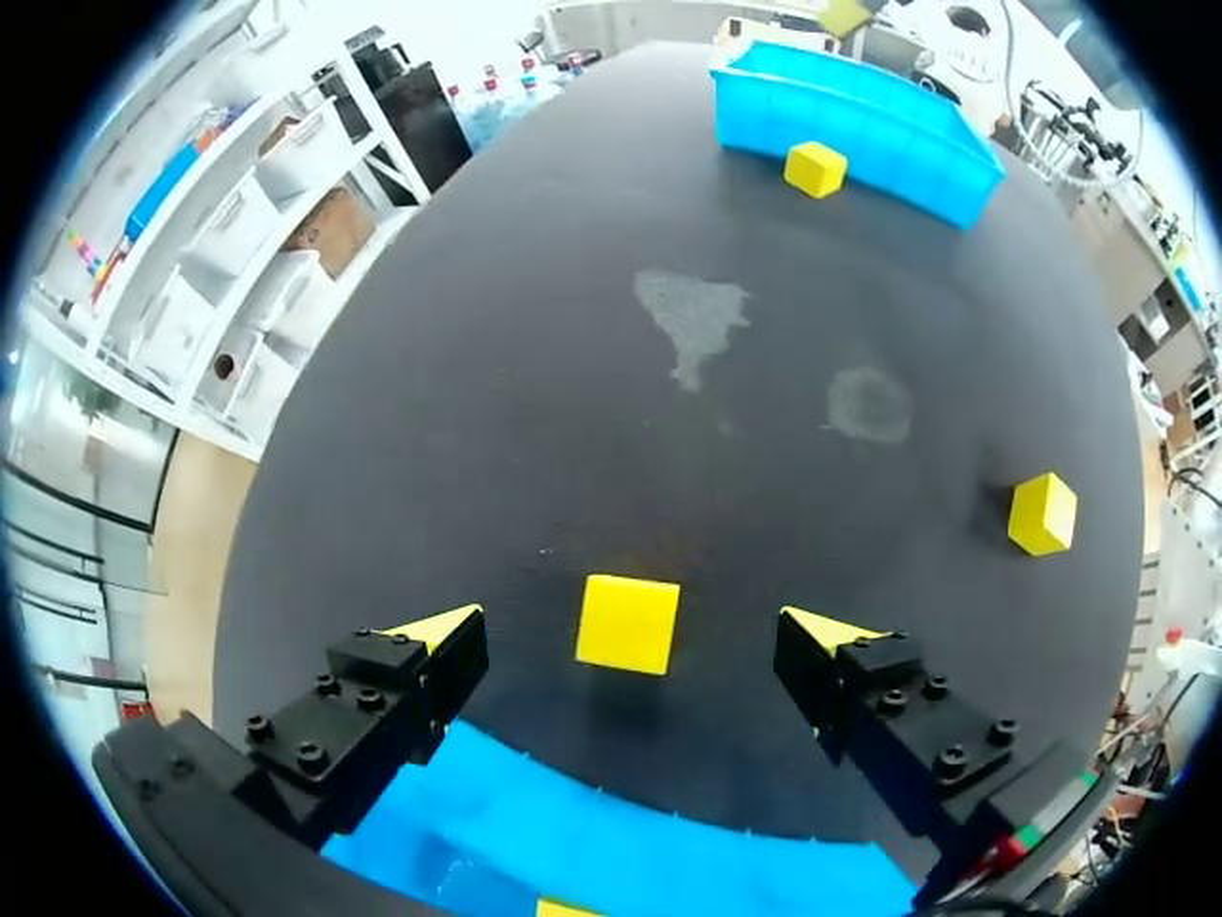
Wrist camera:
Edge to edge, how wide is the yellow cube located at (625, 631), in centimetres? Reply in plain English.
The width of the yellow cube located at (625, 631) is 3.1 centimetres.
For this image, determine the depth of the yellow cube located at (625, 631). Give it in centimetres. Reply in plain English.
Measured from the camera, the yellow cube located at (625, 631) is 12.3 centimetres away.
